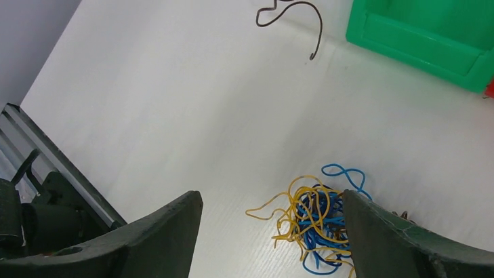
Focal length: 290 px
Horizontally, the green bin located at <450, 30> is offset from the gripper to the right.
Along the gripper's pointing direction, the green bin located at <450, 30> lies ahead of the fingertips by 17.3 centimeters.
